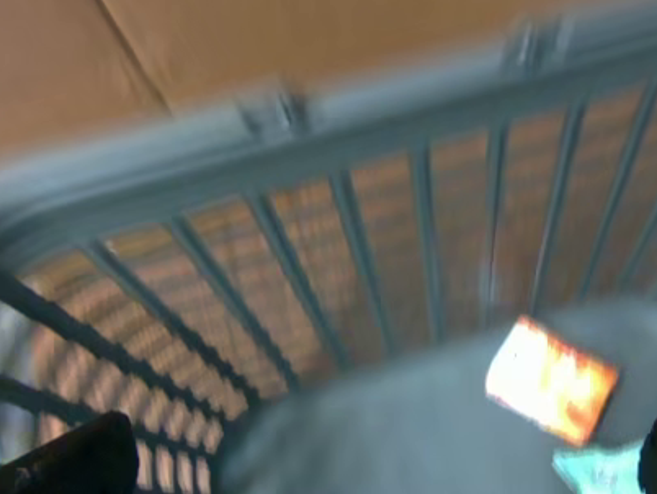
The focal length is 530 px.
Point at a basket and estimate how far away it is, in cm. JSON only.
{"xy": [252, 272], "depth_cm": 26.4}
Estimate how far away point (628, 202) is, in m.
0.30
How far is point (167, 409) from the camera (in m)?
0.32
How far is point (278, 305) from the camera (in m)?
0.29
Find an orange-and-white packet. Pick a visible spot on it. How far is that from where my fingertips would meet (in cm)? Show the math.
Where the fingertips would meet: pixel (380, 444), depth ≈ 9.5 cm
Orange-and-white packet: pixel (549, 380), depth ≈ 35.6 cm
Forward = object depth - fingertip depth = 35.6 - 9.5 = 26.1 cm
Right of the fingertips ≈ 11.1 cm
Down from the fingertips ≈ 4.9 cm
Total distance = sqrt(forward^2 + right^2 + down^2) = sqrt(26.1^2 + 11.1^2 + 4.9^2) = 28.8 cm
